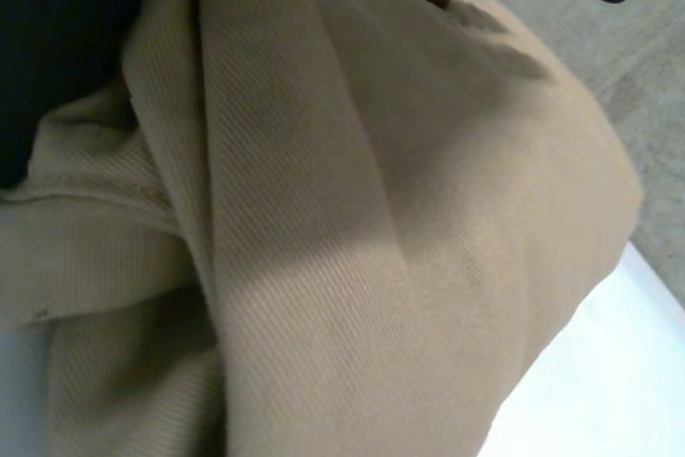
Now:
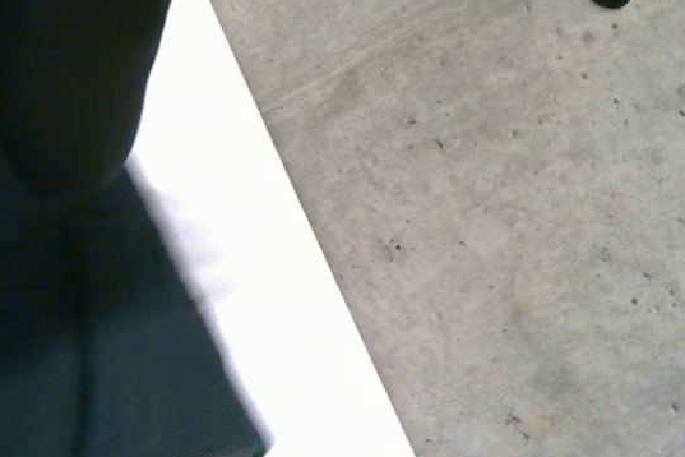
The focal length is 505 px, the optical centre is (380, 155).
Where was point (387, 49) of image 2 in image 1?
[659, 48]
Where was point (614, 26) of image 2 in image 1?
out of view
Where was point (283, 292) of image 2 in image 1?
[639, 281]
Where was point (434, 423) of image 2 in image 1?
out of view
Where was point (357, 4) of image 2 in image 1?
[618, 15]
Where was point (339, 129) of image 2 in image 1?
[626, 132]
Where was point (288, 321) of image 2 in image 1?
[654, 304]
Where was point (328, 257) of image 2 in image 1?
[641, 250]
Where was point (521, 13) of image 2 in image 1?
out of view
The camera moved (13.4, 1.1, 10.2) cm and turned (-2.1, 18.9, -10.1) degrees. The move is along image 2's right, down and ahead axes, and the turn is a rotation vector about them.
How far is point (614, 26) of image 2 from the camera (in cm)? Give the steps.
Match in image 1: out of view, so can't triangulate
Depth ≈ 51.0 cm
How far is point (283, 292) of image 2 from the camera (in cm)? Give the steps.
Match in image 1: (639, 281)
Lens distortion: small
Corrected for the turn = (639, 281) rotated by (2.1, -18.9, 10.1) degrees = (432, 276)
Disparity in x = 432 - 283 = 149 px
Pixels from centre = 432 - 380 = 52 px
Depth = (focal length × move right - pixels from centre × move ahead) / disparity = (505 × 13.4 - 52 × 10.2) / 149 = (6767 - 530.4) / 149 = 6236.6 / 149 = 41.9 cm
